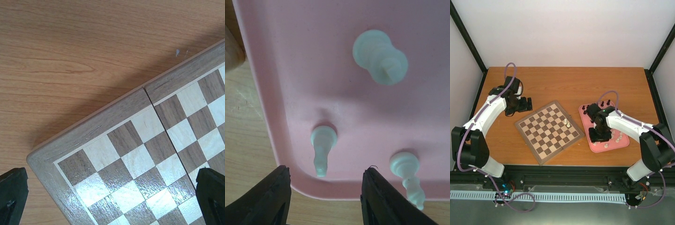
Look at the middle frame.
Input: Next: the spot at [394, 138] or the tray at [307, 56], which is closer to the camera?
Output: the tray at [307, 56]
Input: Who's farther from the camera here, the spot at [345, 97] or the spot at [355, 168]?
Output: the spot at [355, 168]
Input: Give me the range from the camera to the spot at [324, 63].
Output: 10.2 centimetres
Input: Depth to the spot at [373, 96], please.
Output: 11.2 centimetres
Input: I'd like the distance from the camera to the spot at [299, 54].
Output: 10.0 centimetres
